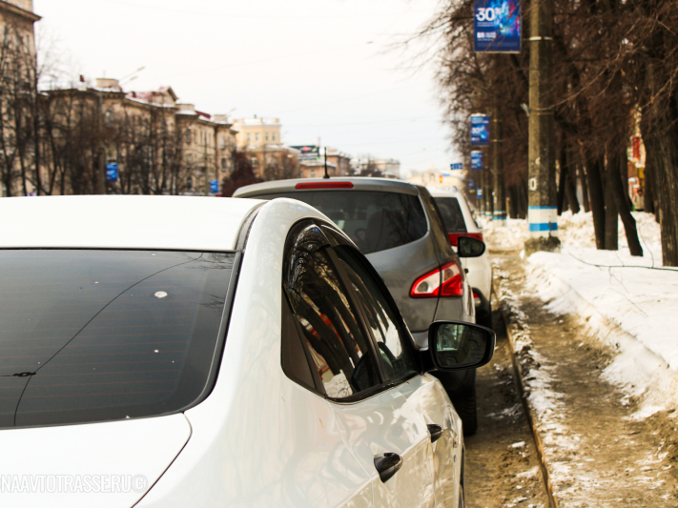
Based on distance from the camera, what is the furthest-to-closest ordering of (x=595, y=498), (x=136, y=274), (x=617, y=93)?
1. (x=617, y=93)
2. (x=595, y=498)
3. (x=136, y=274)

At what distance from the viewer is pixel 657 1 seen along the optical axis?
9.55 m

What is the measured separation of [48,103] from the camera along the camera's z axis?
124 feet

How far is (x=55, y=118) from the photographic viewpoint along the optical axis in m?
45.4

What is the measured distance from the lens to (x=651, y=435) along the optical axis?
5.04m

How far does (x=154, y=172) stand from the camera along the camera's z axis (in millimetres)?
59243

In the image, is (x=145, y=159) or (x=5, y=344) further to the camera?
(x=145, y=159)

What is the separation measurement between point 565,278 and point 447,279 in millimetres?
7377

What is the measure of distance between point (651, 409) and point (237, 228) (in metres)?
4.47

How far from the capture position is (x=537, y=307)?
1154cm

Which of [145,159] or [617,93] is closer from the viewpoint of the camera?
[617,93]

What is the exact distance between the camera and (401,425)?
221 cm

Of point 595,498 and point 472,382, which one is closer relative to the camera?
point 595,498

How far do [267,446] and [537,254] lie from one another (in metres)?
16.3

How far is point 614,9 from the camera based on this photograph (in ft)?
38.2

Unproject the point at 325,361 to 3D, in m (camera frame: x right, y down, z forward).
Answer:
(-0.03, 0.27, 1.89)

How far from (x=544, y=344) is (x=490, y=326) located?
5.02ft

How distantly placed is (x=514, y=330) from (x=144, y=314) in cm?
825

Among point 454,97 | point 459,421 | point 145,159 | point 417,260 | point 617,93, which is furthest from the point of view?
point 145,159

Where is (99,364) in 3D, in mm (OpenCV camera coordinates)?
(-488, 226, 1572)

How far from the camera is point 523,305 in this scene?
11.9m

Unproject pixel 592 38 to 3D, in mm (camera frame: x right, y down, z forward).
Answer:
(4383, -3724, 13147)

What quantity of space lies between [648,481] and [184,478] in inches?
147
